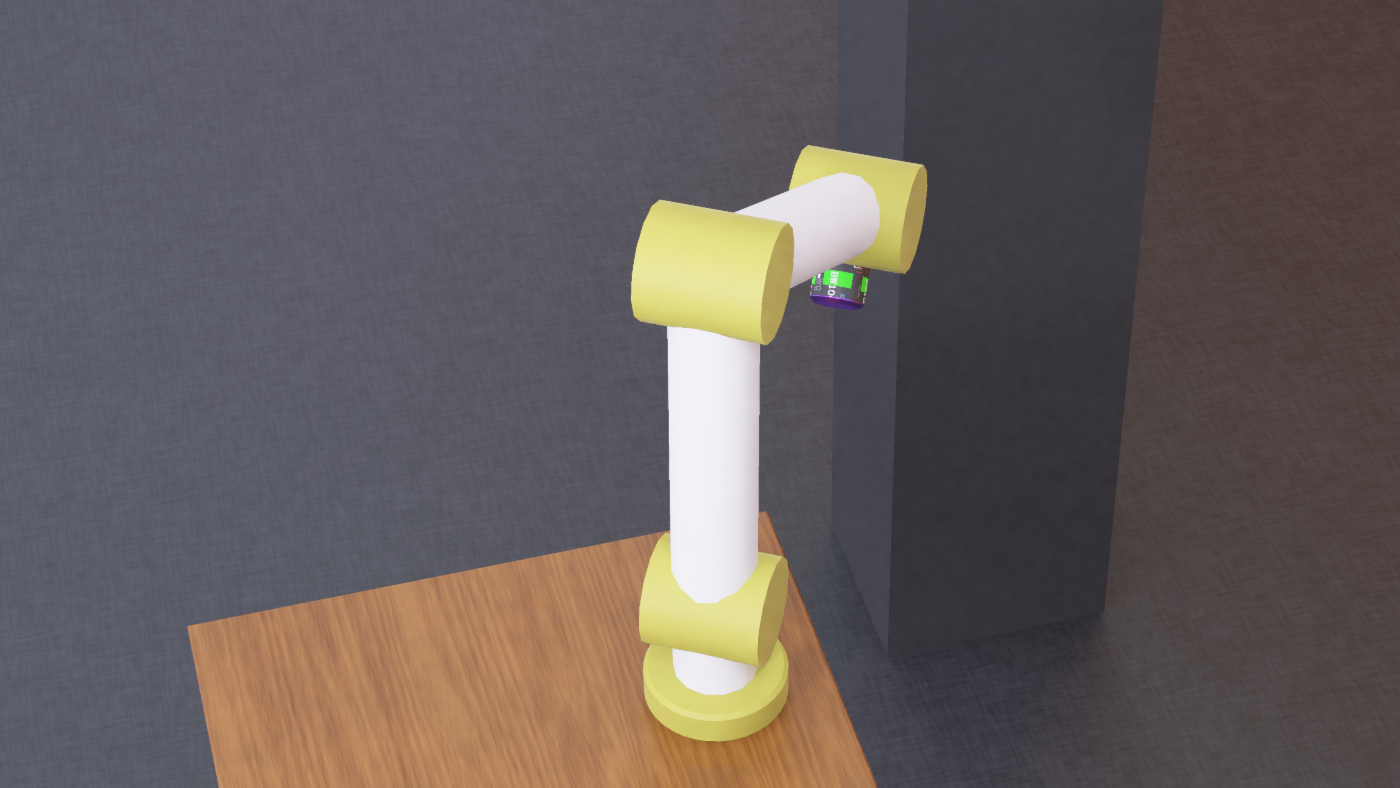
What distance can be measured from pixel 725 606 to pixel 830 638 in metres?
1.465

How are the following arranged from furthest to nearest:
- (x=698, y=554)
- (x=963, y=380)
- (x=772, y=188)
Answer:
(x=772, y=188) → (x=963, y=380) → (x=698, y=554)

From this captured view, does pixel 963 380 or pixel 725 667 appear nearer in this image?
pixel 725 667

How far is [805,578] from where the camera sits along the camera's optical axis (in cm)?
426.2

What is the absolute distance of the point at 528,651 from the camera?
9.512 ft

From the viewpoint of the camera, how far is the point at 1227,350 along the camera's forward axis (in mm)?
4585

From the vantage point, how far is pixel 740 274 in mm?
2493

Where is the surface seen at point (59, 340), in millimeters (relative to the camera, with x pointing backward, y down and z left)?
(-4650, -79, 942)

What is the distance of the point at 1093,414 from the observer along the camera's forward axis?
394.4 cm

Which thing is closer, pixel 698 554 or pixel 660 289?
pixel 660 289

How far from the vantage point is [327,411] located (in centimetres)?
452.5

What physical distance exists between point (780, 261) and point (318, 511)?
1955 mm

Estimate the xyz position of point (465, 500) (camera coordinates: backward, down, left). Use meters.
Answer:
(-4.385, 0.148, 0.325)

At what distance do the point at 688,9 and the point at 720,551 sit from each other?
265.5 cm

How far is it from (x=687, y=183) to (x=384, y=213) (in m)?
0.469

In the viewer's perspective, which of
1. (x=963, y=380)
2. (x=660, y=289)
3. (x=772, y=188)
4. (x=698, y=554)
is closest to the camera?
(x=660, y=289)

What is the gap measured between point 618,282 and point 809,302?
0.289m

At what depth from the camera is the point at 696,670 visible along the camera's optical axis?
2.793 metres

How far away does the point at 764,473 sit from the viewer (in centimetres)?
441.4

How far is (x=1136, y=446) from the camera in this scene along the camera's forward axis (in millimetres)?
4440

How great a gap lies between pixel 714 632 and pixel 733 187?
2.212 m

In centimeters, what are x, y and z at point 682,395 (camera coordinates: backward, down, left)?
(-259.5, 0.1, 1.4)
